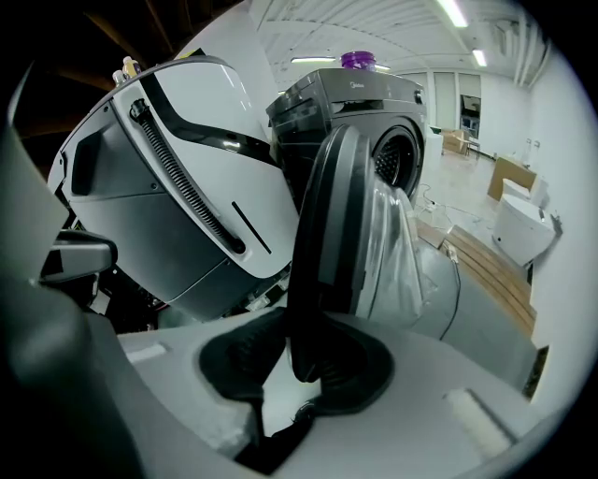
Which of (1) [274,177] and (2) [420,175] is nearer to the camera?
(1) [274,177]

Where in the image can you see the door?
(327, 235)

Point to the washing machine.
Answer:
(374,104)

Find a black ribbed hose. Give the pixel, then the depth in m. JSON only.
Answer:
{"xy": [182, 182], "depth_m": 0.271}

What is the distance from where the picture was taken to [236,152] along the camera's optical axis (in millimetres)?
333

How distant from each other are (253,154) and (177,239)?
32.2 cm

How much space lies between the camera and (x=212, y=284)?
0.44 m

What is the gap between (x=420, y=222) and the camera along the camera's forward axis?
2.805ft

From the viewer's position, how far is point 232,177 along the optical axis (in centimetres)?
34.9

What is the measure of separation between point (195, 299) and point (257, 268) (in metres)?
0.26

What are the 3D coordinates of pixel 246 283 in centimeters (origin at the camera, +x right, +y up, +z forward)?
(-20.6, -17.3, 51.9)

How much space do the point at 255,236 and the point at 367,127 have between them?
19.31 inches

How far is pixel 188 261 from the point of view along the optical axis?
1.166 feet

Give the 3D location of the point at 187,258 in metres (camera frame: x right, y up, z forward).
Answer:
(-0.329, -0.056, 0.350)

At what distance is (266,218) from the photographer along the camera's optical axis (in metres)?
0.48

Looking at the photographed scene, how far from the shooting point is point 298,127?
42.2cm

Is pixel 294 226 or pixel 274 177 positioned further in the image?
pixel 294 226

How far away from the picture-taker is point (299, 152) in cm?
53.0

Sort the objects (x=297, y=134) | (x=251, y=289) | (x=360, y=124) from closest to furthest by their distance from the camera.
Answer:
(x=360, y=124), (x=297, y=134), (x=251, y=289)

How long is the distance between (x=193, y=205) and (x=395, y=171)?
0.87 metres
